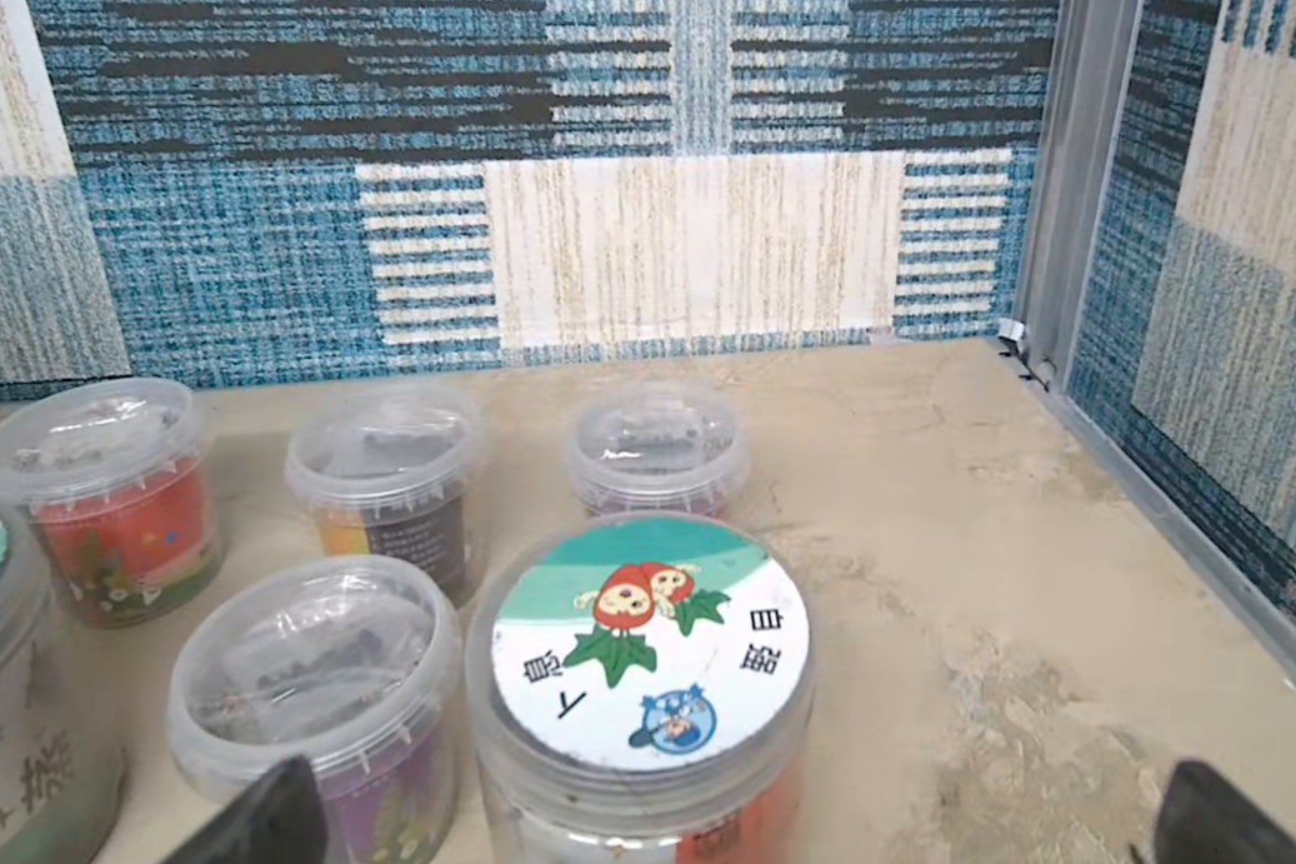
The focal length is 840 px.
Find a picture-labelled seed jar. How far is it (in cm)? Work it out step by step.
Location: (636, 642)
Opposite edges: (484, 790), (800, 755)
Size in the image = √((800 - 484)² + (790 - 755)²) = 318 px
Physical size ≈ 7.3 cm
Depth = focal length · physical size / size in the image = 840 · 7.3 / 318 = 19.3 cm
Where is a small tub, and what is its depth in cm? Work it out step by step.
Location: (95, 459)
Opposite edges: (70, 390), (146, 618)
Size in the image = √((146 - 70)² + (618 - 390)²) = 240 px
Physical size ≈ 8.8 cm
Depth = focal length · physical size / size in the image = 840 · 8.8 / 240 = 30.8 cm
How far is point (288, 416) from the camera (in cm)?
44.5
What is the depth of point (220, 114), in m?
0.457
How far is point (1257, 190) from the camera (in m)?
0.395
